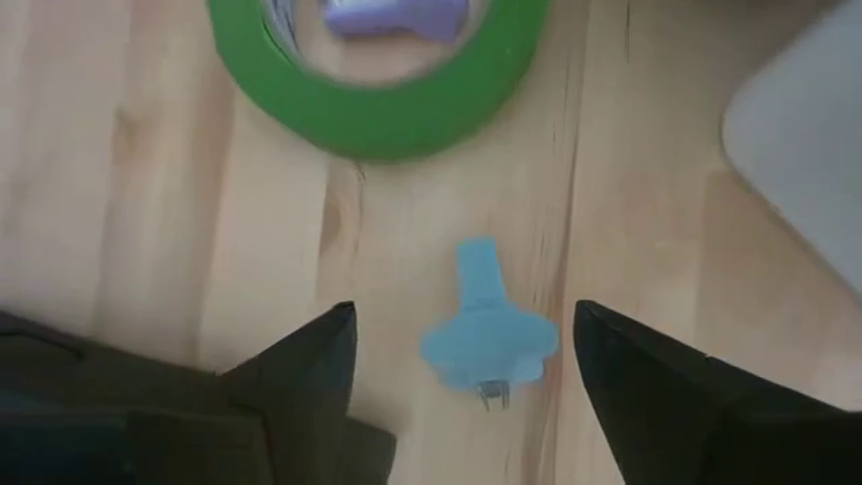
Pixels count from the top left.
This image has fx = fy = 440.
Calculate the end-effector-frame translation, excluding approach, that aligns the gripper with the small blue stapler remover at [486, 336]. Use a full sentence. The gripper is lined up with the small blue stapler remover at [486, 336] once it moves 0.5 centimetres right and 0.8 centimetres down.
